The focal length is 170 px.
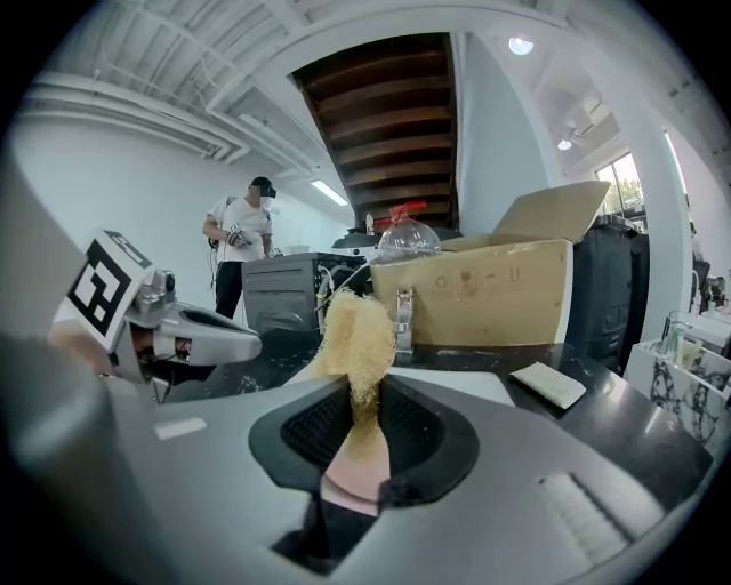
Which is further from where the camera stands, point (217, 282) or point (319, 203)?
point (319, 203)

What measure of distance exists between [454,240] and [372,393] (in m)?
0.850

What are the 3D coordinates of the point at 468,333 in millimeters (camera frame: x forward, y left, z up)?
(415, -272, -114)

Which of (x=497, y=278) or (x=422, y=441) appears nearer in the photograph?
(x=422, y=441)

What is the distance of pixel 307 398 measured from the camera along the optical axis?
0.223 feet

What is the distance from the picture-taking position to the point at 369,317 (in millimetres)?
97

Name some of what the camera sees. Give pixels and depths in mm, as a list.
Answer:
- sponge [352, 331]: 97 mm

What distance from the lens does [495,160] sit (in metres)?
0.797

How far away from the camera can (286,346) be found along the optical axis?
1.530 ft

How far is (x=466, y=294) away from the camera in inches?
15.41

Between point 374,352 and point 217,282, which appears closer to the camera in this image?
point 374,352

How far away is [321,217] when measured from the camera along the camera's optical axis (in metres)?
3.672

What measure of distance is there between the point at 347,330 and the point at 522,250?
444mm

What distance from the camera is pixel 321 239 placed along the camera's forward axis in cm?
370.4

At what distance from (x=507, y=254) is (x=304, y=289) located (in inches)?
27.96

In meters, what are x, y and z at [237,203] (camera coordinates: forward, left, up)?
(1.155, 1.086, 0.724)

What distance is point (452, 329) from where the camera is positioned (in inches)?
16.85

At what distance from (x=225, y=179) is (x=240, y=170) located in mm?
287
